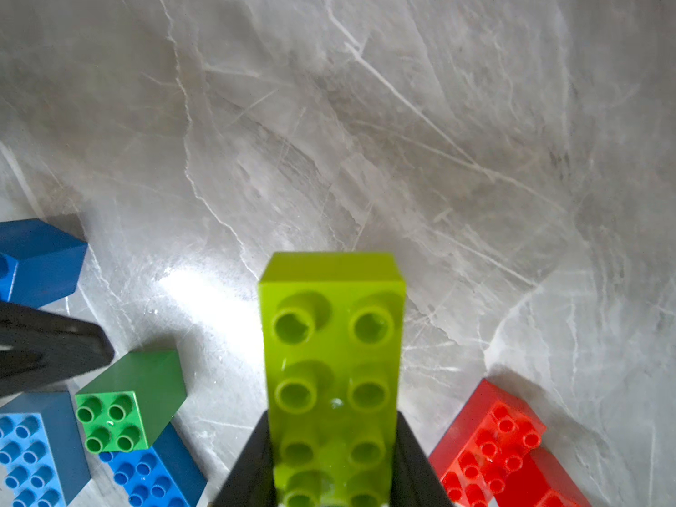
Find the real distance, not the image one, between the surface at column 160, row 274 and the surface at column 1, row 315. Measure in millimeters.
Best guess: 105 millimeters.
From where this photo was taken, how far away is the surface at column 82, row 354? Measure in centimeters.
8.3 centimeters.
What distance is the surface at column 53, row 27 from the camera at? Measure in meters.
0.150 meters from the camera.
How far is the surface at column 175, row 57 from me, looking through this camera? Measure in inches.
The surface at column 175, row 57 sits about 6.0 inches away.
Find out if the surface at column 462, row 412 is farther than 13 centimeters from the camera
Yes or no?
Yes.
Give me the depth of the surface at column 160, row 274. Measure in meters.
It's roughly 0.175 meters from the lens.
